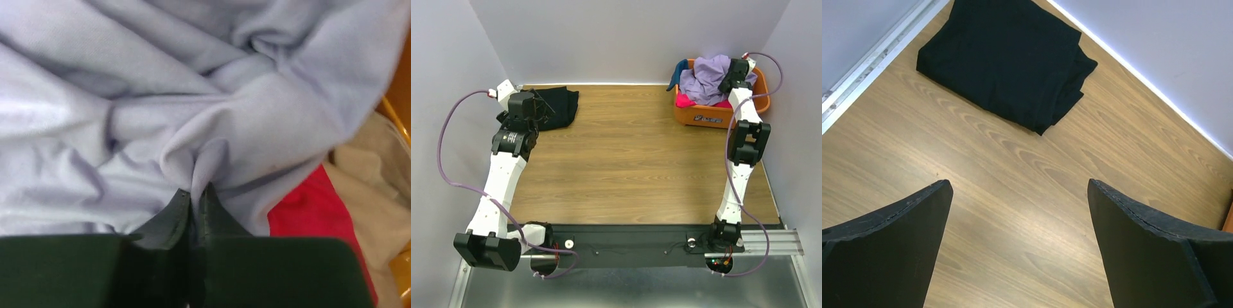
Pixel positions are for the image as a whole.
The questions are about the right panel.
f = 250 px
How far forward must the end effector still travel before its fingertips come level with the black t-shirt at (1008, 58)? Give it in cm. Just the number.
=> 33.1
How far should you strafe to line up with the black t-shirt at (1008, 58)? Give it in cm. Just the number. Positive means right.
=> -2.9
